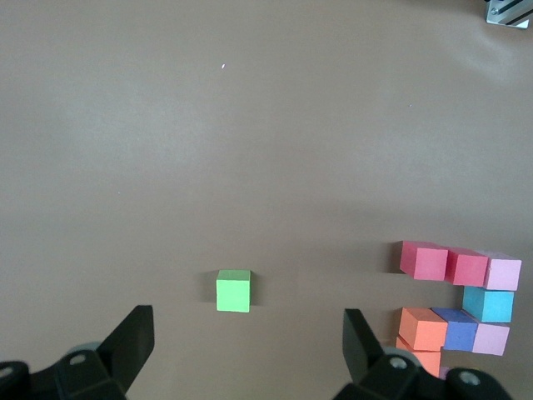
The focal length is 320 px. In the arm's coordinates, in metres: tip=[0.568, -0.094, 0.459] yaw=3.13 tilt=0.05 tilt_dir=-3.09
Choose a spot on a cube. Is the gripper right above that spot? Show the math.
Cube: at (231, 281)
Going straight down, the gripper lands at: (252, 215)
Offset right in the image ≈ -0.040 m
Offset up in the image ≈ -0.110 m
Image right, in the arm's axes = (cos(yaw), sin(yaw)) = (cos(3.13), sin(3.13)) = (-1.000, 0.012)
Image up, in the arm's axes = (-sin(yaw), cos(yaw)) = (-0.012, -1.000)
Move = offset right × image right + offset up × image up = -0.040 × (-1.000, 0.012) + (-0.110) × (-0.012, -1.000) = (0.041, 0.110) m
Target = tip + move = (0.568, -0.094) + (0.041, 0.110) = (0.609, 0.016) m
Distance to move = √(0.041² + 0.110²) = 0.117 m
Lined up (within 0.02 m)? 0.117 ≥ 0.02, so no
